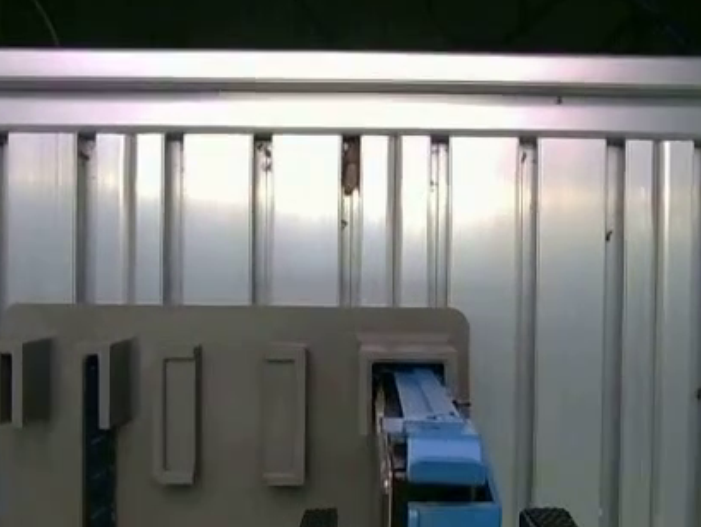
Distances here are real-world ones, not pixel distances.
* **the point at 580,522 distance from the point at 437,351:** 4.5 inches
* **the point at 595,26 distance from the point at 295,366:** 40.9 inches
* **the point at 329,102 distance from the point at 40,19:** 41.8 inches
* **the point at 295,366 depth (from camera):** 11.4 inches
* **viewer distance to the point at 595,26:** 44.3 inches
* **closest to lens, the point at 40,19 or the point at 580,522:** the point at 580,522
